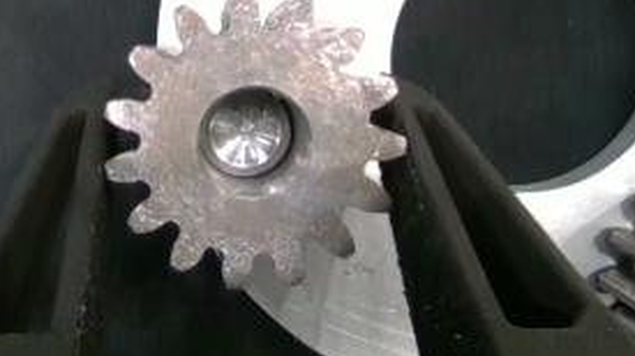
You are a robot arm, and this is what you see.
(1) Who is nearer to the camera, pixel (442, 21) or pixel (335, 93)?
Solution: Between pixel (442, 21) and pixel (335, 93), the one that comes first in depth is pixel (335, 93).
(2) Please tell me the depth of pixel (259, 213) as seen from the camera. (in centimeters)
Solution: From where the picture was taken, pixel (259, 213) is about 10.3 centimeters away.
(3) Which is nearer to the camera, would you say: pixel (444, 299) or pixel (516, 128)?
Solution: Of pixel (444, 299) and pixel (516, 128), the one in front from the camera's view is pixel (444, 299).
